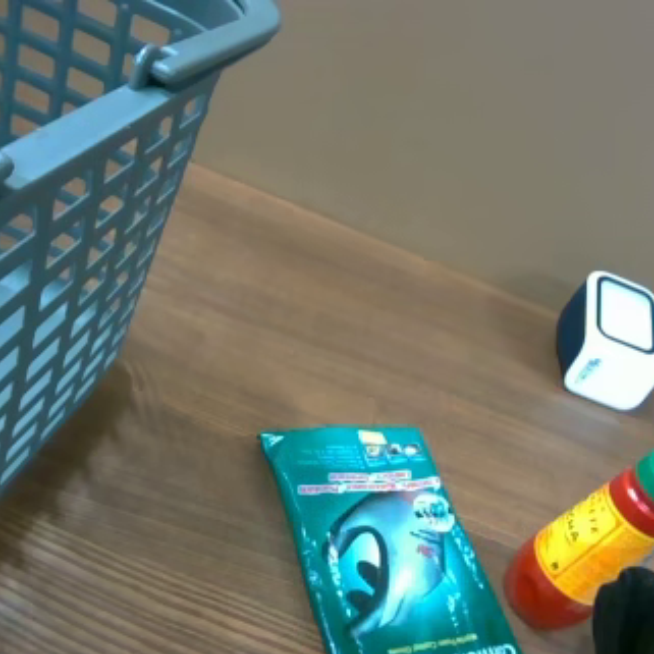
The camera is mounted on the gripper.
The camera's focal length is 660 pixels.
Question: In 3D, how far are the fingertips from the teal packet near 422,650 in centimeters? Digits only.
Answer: 34.6

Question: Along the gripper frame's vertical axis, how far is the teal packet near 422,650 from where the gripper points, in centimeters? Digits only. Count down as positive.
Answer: 26.0

